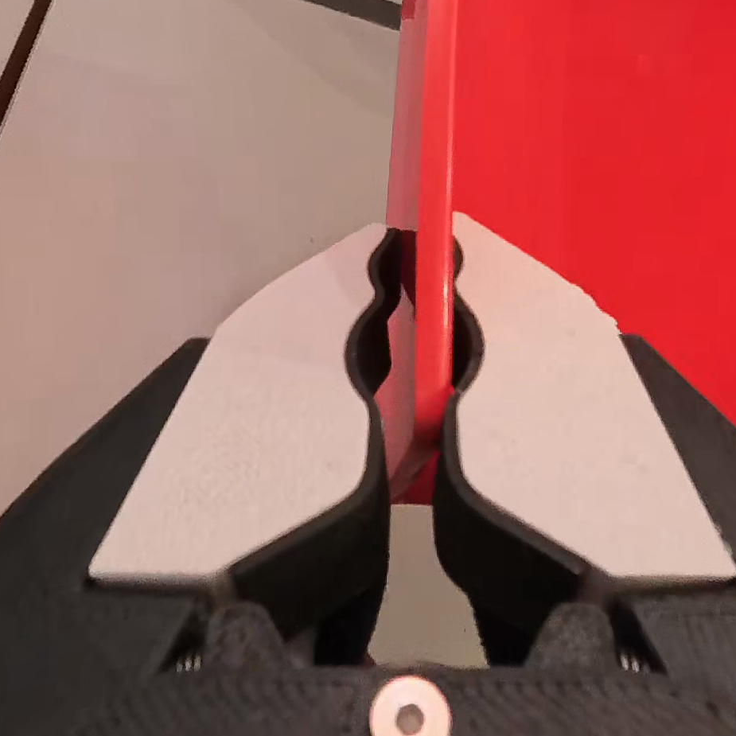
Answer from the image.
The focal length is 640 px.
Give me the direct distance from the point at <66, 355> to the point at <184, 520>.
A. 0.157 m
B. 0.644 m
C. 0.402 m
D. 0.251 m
D

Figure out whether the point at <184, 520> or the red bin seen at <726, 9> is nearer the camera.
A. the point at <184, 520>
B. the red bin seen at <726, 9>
A

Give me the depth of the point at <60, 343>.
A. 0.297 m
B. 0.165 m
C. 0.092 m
A

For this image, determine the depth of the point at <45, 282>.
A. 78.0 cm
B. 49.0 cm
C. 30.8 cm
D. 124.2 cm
C

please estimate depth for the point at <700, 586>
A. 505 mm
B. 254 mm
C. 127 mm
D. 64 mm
D

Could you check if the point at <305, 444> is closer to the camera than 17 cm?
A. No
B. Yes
B

